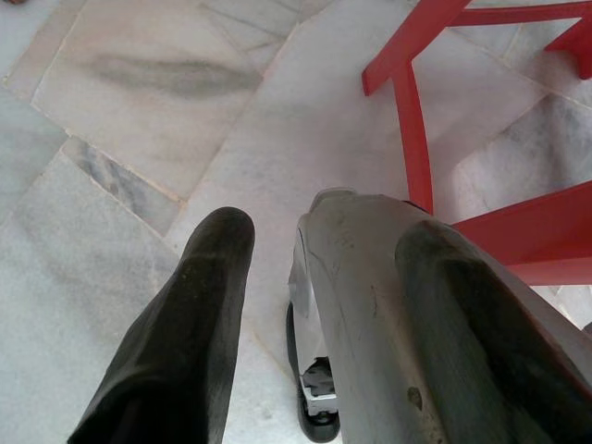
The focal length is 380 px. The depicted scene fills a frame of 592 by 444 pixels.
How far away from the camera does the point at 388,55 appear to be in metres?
0.478

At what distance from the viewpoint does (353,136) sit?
0.564 meters

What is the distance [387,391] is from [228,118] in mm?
531

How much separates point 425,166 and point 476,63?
0.280m

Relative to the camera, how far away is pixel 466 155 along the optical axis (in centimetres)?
57.4

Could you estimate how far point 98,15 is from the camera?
576mm

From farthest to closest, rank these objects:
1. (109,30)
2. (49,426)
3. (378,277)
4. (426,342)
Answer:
(109,30)
(49,426)
(378,277)
(426,342)

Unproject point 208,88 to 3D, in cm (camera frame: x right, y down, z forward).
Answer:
(-13.3, -20.1, 56.8)

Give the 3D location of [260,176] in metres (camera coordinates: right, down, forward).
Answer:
(-0.053, -0.067, 0.556)

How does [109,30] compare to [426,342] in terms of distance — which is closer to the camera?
[426,342]

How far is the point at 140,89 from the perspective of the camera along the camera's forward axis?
56.7 centimetres

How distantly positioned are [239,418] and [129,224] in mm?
318

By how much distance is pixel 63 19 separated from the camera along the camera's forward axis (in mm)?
574

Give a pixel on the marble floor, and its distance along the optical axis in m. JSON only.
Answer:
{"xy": [121, 121], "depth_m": 0.562}

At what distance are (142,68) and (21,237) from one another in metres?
0.303

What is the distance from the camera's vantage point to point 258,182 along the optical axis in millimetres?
555

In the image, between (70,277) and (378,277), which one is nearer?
(378,277)

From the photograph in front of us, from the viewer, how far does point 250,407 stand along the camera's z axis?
0.533 metres
